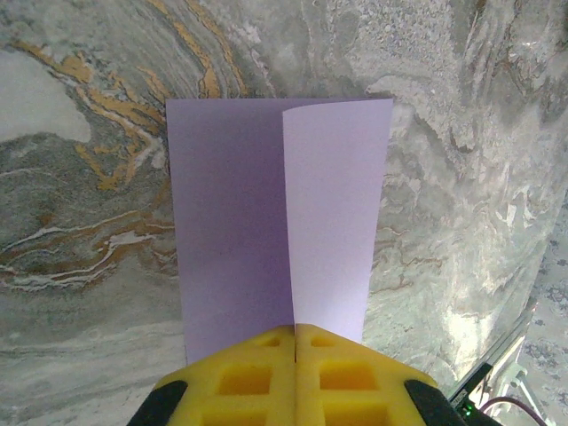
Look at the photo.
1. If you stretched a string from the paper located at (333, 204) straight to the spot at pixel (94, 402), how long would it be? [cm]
About 10.1cm.
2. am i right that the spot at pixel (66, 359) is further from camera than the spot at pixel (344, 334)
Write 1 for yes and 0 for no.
0
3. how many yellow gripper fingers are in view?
there are two.
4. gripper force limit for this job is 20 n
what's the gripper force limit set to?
it's 20 n
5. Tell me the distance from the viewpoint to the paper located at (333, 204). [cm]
About 13.8cm.
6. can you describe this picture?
a yellow gripper is over the lower end of a lilac sheet with its right side folded over, lying on a grey marbled surface with tan streaks.
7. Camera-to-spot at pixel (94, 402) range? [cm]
About 9.8cm.
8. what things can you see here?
a folded purple sheet, yellow gripper fingers, a marbled stone-look surface, and some wiring and electronics near the lower right edge.
